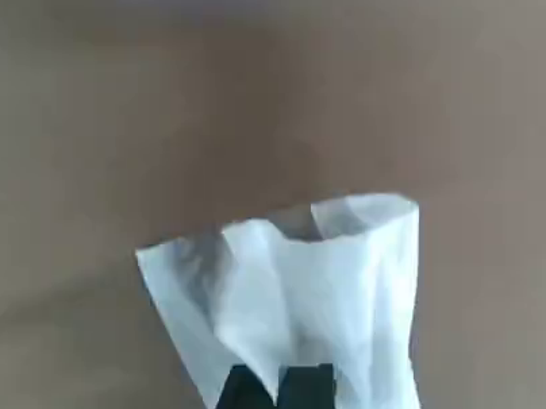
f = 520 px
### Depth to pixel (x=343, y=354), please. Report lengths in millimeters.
Its depth is about 152mm.

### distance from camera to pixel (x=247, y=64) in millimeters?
About 131mm from the camera.

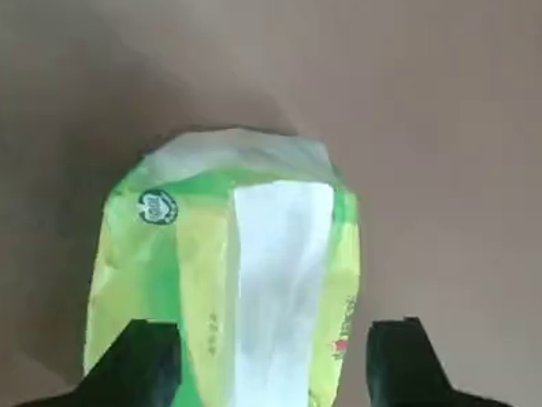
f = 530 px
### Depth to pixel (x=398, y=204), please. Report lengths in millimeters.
Its depth is about 271mm.

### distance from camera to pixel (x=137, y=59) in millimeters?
About 222mm from the camera.

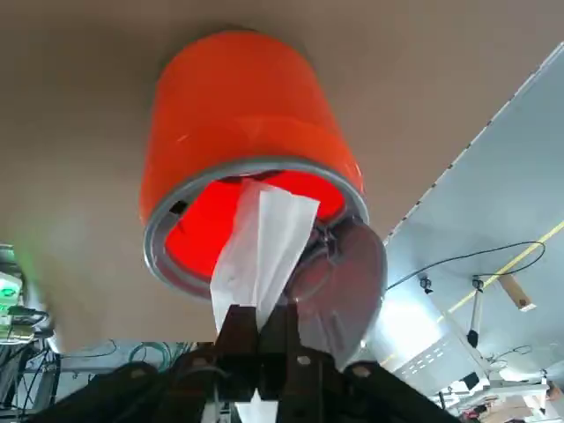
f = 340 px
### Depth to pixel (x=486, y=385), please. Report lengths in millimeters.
Its depth is about 1788mm.

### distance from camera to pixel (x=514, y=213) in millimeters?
About 1942mm from the camera.

